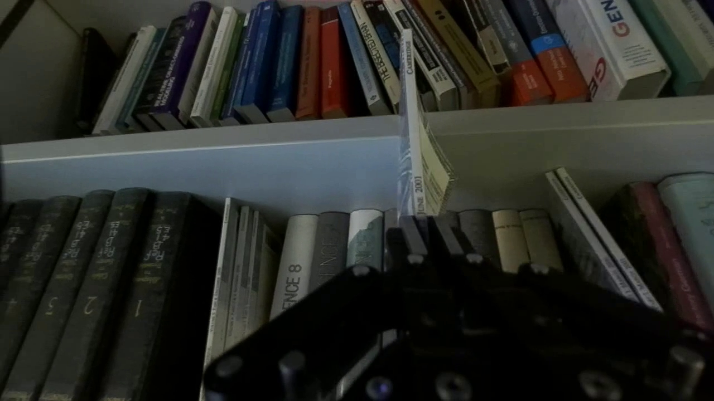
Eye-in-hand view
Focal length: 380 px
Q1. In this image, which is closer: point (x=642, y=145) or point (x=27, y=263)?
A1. point (x=642, y=145)

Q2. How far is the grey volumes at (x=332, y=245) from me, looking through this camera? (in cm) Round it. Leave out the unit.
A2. 42

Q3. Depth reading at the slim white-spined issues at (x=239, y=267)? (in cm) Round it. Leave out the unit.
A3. 41

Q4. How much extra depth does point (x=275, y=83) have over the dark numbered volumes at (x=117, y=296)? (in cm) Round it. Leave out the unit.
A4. 20

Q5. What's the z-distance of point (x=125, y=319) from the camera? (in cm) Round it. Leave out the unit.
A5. 36

